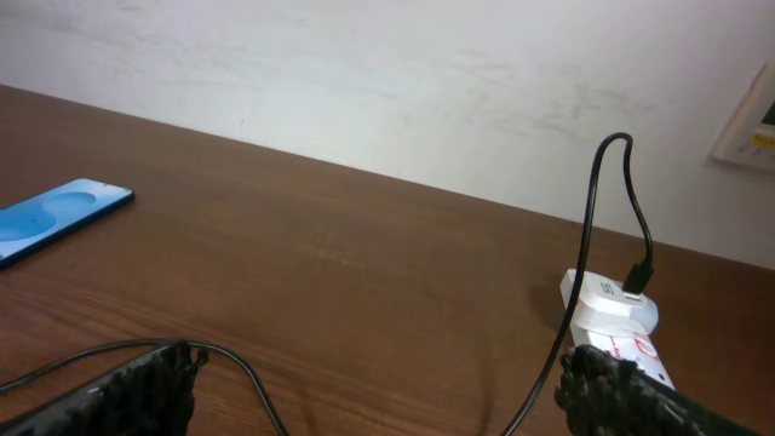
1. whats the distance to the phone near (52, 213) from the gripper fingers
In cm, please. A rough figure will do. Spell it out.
forty-four centimetres
